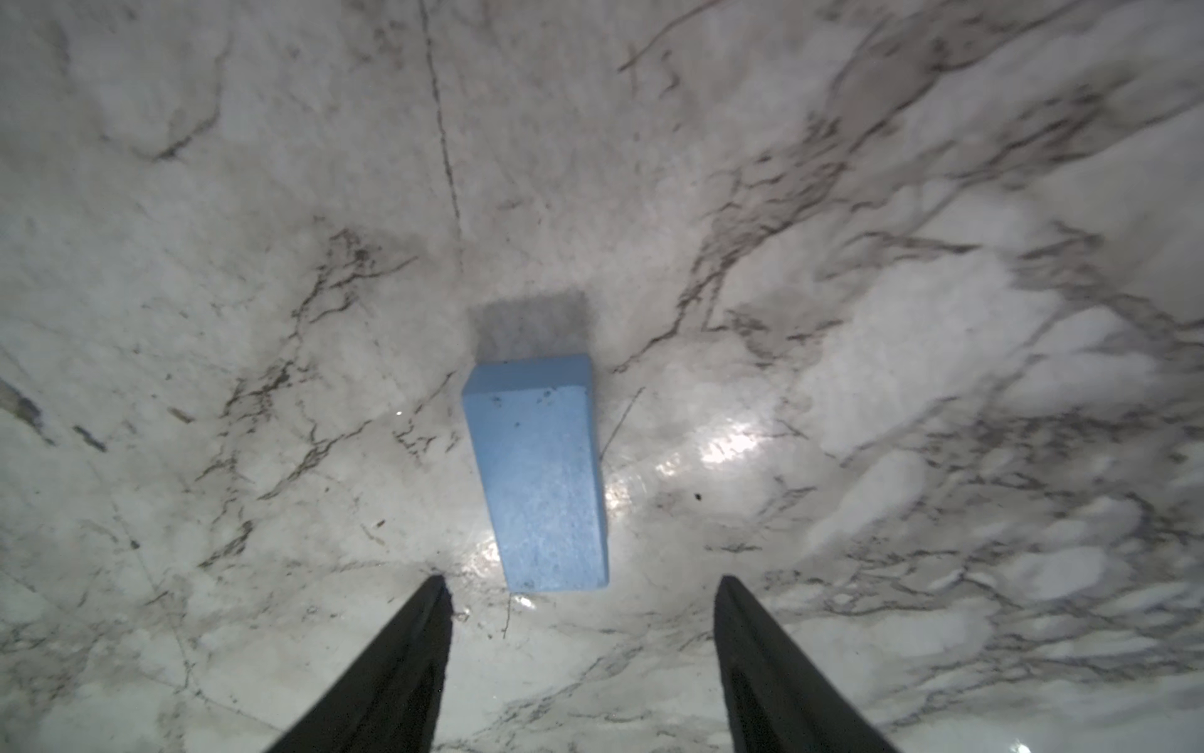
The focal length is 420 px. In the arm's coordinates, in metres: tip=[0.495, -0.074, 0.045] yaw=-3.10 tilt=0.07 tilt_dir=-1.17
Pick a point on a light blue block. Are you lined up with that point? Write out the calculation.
Light blue block: pixel (540, 481)
Going straight down, the gripper lands at: (582, 542)
Gap right in the image ≈ -0.010 m
Gap up in the image ≈ 0.018 m
Image right, in the arm's axes = (cos(yaw), sin(yaw)) = (cos(-3.10), sin(-3.10)) = (-0.999, -0.042)
Image up, in the arm's axes = (-sin(yaw), cos(yaw)) = (0.042, -0.999)
Move = gap right × image right + gap up × image up = -0.010 × (-0.999, -0.042) + 0.018 × (0.042, -0.999) = (0.011, -0.018) m
Target = tip + move = (0.495, -0.074) + (0.011, -0.018) = (0.506, -0.092) m
Length of the move = √(0.011² + (-0.018)²) = 0.021 m
Lined up (within 0.02 m)? 0.021 ≥ 0.02, so no
